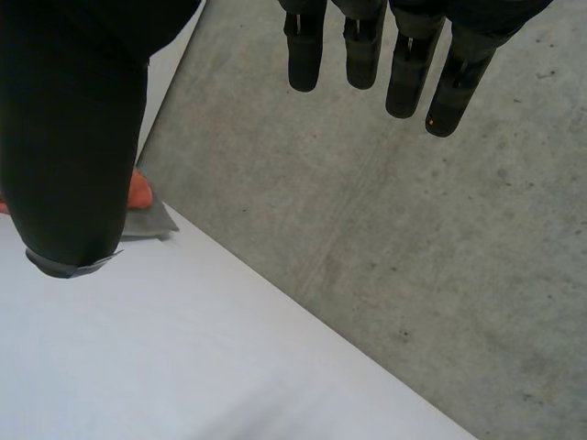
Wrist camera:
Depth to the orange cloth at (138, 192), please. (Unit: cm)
66.8 cm
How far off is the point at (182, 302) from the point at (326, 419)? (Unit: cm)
25.2 cm
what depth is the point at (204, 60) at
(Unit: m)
0.892 m
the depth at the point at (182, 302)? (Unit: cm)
52.8 cm
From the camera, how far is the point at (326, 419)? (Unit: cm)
44.6 cm
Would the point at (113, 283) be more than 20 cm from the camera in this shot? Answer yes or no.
Yes
